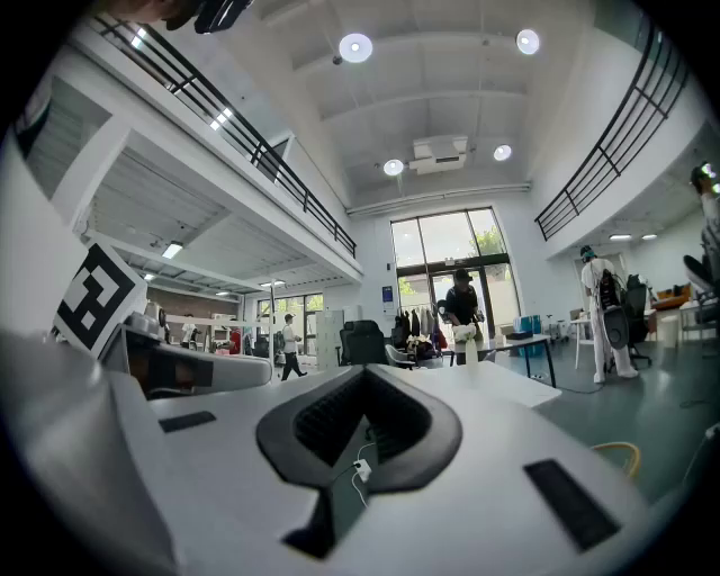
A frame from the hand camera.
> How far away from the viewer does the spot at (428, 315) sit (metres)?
About 4.12 m.
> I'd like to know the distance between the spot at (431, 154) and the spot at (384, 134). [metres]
About 1.33 m.
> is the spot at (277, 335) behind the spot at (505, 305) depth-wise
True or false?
True.
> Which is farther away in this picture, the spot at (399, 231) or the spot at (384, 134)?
The spot at (399, 231).
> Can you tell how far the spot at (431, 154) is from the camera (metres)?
About 3.61 m.
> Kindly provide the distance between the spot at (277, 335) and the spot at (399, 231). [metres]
About 5.56 m.
